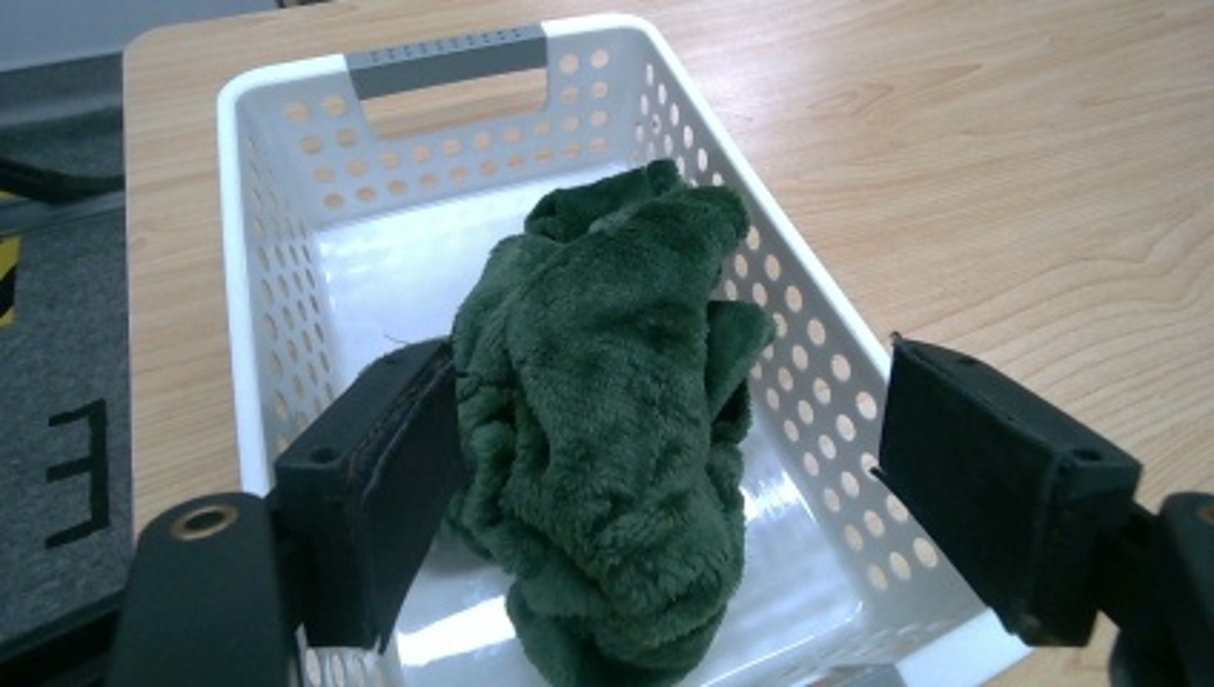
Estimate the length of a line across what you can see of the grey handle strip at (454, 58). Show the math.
Actual size: about 7.7 cm
Endpoints: (352, 77), (544, 42)
Apparent size = sqrt((544 - 352)^2 + (77 - 42)^2) = 195 px
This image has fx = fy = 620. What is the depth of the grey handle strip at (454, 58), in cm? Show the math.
Distance from the camera = focal length * actual size / apparent size = 620 * 7.7 / 195 = 24.5 cm
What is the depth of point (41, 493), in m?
0.80
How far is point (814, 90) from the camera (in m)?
0.37
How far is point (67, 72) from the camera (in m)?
1.17
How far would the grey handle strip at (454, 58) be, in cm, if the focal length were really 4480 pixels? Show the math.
Distance from the camera = focal length * actual size / apparent size = 4480 * 7.7 / 195 = 176.9 cm
